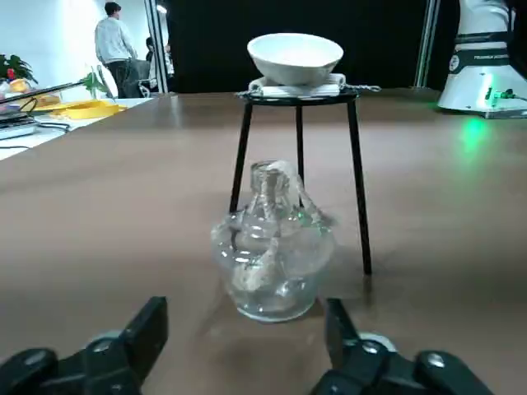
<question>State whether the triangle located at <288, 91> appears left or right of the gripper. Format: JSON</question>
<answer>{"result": "right"}</answer>
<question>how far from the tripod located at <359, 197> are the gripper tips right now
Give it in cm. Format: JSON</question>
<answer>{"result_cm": 11.4}</answer>
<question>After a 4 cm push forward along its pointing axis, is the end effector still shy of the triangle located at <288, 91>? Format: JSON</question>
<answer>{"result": true}</answer>
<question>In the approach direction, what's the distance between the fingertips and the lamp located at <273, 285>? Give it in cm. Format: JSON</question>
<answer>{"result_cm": 3.2}</answer>
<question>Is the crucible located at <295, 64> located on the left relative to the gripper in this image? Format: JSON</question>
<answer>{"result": false}</answer>
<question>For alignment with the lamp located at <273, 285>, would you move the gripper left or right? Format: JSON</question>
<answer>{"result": "right"}</answer>
